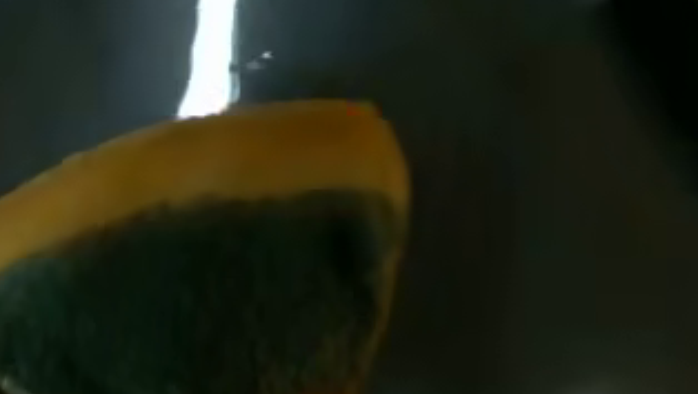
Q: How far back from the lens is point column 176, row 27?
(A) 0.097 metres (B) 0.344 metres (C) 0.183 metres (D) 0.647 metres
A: (C) 0.183 metres
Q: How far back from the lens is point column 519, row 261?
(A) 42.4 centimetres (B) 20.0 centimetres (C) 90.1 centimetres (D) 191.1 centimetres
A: (B) 20.0 centimetres
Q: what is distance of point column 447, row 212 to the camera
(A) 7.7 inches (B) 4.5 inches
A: (A) 7.7 inches
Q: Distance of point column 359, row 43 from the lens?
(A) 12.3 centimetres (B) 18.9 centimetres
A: (B) 18.9 centimetres
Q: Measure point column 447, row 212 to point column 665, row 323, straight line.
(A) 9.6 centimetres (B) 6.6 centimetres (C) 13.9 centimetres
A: (B) 6.6 centimetres
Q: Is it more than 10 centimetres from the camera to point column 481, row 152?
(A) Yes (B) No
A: (A) Yes
